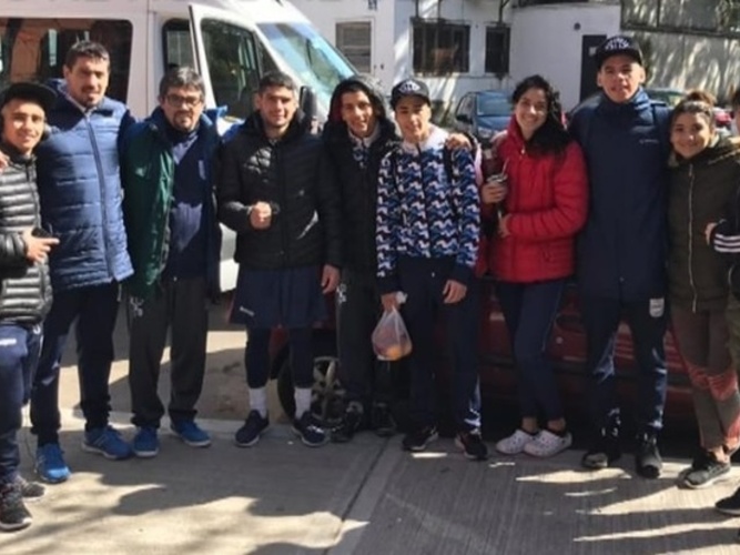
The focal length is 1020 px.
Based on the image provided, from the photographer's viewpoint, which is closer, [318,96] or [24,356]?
[24,356]

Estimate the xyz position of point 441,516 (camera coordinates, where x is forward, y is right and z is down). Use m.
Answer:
(4.41, 0.31, 1.04)

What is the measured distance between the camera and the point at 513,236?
4.77 metres

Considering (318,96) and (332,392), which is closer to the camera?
(332,392)

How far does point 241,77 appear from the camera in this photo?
8.43 meters

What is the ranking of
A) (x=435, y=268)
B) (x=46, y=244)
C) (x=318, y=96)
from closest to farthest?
(x=46, y=244) → (x=435, y=268) → (x=318, y=96)

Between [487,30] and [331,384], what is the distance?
25.7m

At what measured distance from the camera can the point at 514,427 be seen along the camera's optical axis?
224 inches

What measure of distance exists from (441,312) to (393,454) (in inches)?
29.7

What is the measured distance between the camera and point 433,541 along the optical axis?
13.7 ft

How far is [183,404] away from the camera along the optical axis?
17.4 ft

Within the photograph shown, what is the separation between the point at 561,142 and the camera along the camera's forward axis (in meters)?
4.65

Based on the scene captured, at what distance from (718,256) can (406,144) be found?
1.52 meters

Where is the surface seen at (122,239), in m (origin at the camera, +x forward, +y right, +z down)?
(4.81, -1.17, -0.18)

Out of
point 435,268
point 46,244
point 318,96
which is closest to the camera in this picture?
point 46,244

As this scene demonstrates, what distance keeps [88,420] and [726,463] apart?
314 centimetres

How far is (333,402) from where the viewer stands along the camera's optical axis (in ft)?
18.1

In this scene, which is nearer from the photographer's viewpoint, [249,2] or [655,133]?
[655,133]

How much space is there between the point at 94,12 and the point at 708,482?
6.07m

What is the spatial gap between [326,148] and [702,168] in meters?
1.80

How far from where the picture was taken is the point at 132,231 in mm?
4915

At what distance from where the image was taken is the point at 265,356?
533 cm

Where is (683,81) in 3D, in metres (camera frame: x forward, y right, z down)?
(33.58, 10.42, -6.50)
